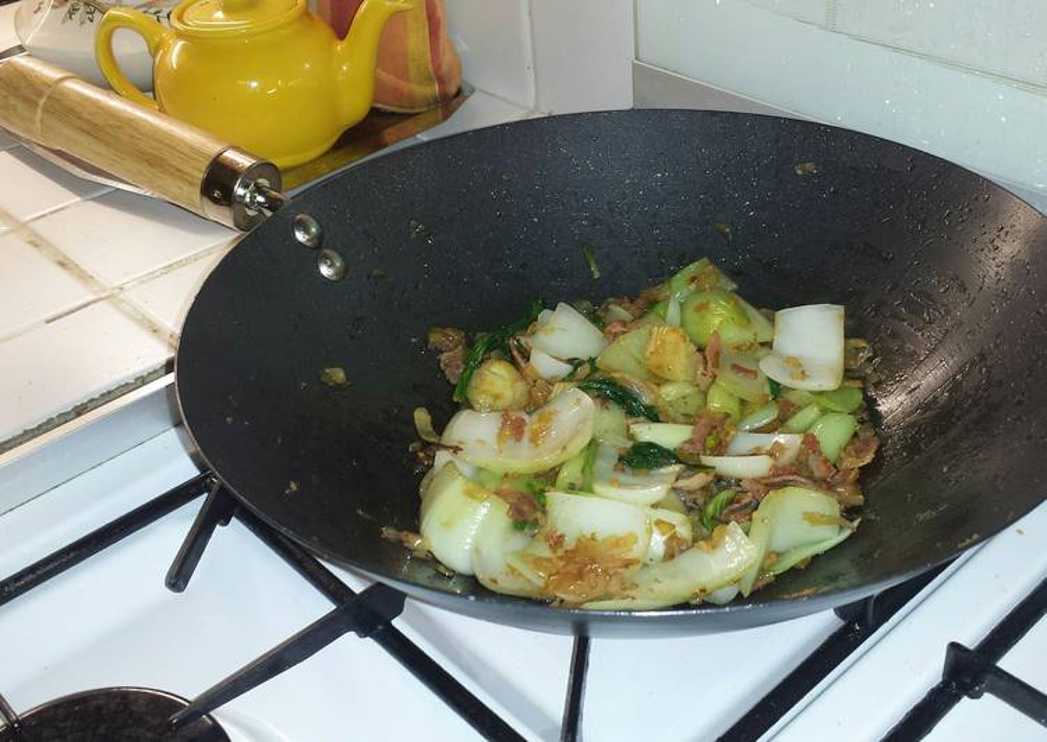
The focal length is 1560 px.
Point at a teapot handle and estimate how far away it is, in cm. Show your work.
Pixel: (108, 55)
Opposite edges: (127, 9), (127, 98)
Apparent span = 98 - 9 = 89 px
Physical span: about 6.0 cm
Distance = focal length * physical span / apparent span = 1560 * 6.0 / 89 = 105.2 cm
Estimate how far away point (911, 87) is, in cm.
88.9
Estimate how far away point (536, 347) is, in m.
0.904
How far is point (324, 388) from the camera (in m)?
0.865
